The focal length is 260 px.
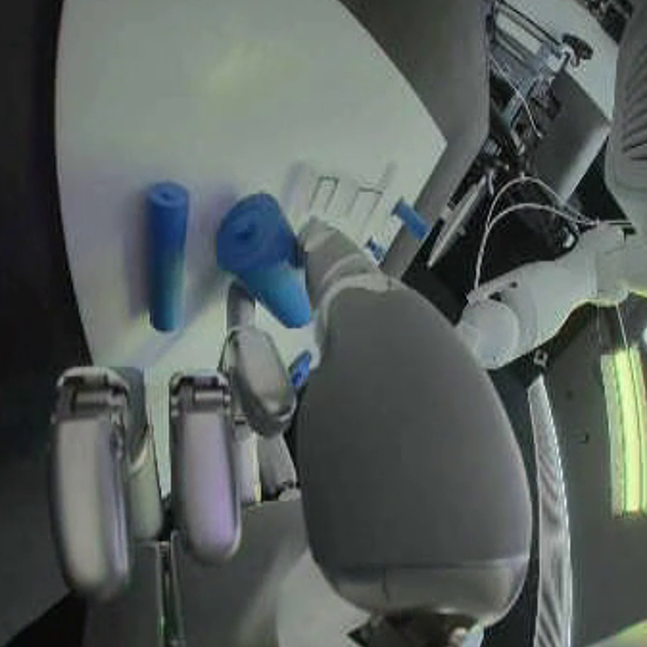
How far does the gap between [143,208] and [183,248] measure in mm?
20

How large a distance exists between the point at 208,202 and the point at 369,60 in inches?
4.33

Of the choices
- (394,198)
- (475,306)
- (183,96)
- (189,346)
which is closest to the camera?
(183,96)

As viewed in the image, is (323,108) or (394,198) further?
(394,198)

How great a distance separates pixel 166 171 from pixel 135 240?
0.079 feet

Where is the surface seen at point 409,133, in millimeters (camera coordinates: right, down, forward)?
(80, -139, 207)

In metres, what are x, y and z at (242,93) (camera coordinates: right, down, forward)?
(-0.029, -0.071, 0.081)

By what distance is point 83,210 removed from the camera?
5.7 cm

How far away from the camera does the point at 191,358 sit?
15.1cm

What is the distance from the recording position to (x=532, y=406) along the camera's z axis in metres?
2.294

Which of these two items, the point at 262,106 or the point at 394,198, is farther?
the point at 394,198

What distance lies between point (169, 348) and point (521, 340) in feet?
1.547

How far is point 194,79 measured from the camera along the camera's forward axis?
6.5 cm

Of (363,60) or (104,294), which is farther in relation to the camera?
(363,60)

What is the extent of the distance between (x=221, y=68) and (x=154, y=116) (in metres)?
0.027

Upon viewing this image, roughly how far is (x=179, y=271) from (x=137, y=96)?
0.169 ft

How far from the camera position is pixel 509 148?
0.579 meters

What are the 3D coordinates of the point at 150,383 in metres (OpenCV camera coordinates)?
(-0.102, 0.027, 0.130)

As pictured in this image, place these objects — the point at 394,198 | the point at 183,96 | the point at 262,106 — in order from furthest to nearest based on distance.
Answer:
the point at 394,198, the point at 262,106, the point at 183,96

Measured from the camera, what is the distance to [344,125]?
0.137m

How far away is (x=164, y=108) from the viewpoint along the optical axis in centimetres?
6.3

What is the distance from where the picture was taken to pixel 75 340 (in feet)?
0.257

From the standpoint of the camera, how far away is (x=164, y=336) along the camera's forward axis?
0.397 feet
